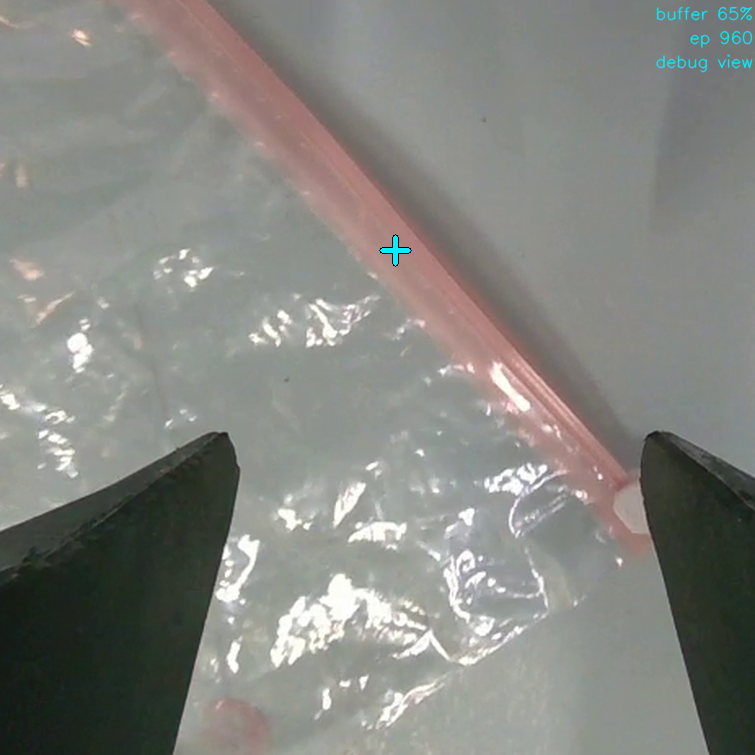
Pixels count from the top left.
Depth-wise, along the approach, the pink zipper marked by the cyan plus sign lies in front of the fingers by 58 mm.
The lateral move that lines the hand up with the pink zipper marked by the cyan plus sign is 11 mm to the left.
